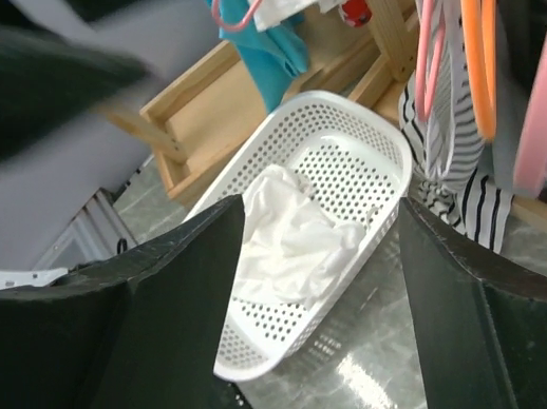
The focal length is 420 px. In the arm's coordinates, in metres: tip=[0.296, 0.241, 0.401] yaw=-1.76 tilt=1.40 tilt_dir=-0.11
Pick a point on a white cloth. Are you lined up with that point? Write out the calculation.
White cloth: at (298, 250)
Going straight down, the gripper lands at: (468, 327)
Offset right in the image ≈ -0.188 m
Offset up in the image ≈ 0.093 m
Image right, in the arm's axes = (cos(yaw), sin(yaw)) = (cos(-1.76), sin(-1.76)) = (-0.188, -0.982)
Image up, in the arm's axes = (-sin(yaw), cos(yaw)) = (0.982, -0.188)
Move = offset right × image right + offset up × image up = -0.188 × (-0.188, -0.982) + 0.093 × (0.982, -0.188) = (0.127, 0.167) m
Goal = tip + move = (0.296, 0.241) + (0.127, 0.167) = (0.423, 0.408) m
Distance to move = √(0.127² + 0.167²) = 0.210 m
Lined up (within 0.02 m)? 0.210 ≥ 0.02, so no
